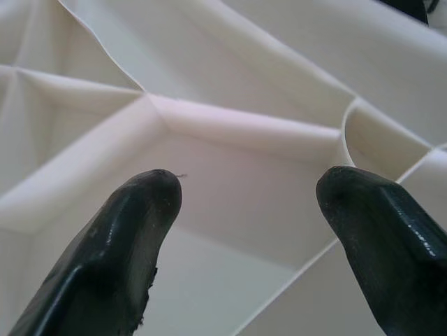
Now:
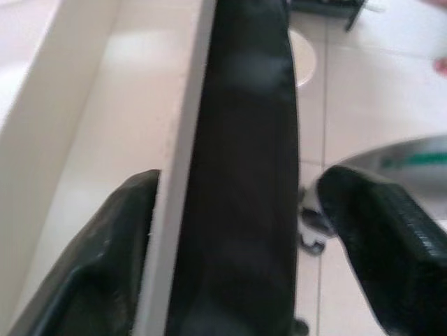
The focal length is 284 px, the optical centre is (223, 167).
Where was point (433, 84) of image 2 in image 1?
out of view
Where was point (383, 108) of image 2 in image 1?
out of view
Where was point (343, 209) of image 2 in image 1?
on the gripper
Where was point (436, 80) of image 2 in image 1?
out of view
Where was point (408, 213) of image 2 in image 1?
on the gripper
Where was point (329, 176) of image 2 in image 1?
on the gripper
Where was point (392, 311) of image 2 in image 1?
on the gripper
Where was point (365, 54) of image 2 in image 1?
out of view
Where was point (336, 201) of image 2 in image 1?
on the gripper
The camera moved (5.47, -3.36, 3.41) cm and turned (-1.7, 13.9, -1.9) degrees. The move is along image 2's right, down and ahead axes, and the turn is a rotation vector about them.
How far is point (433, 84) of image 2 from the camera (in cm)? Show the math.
Match in image 1: out of view, so can't triangulate
Estimated depth: about 85.7 cm
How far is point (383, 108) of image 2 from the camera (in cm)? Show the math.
Match in image 1: out of view, so can't triangulate
Estimated depth: about 84.1 cm
